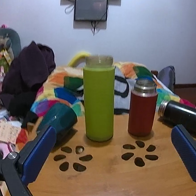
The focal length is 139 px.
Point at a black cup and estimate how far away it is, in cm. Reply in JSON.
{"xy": [195, 121], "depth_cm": 29.1}
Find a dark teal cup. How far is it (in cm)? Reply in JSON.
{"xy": [59, 120], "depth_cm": 26.1}
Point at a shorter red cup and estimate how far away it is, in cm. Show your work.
Pixel: (142, 109)
Opposite edges: (129, 106), (155, 109)
Apparent size = √((155 - 129)² + (109 - 106)²) = 26 px
Real size ≈ 5.7 cm
Distance from the camera = focal length × real size / apparent size = 139 × 5.7 / 26 = 30.5 cm
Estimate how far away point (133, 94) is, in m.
0.283
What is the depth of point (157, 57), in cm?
191.2
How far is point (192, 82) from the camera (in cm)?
222.0
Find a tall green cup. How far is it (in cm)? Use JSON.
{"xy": [99, 99], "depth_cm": 25.6}
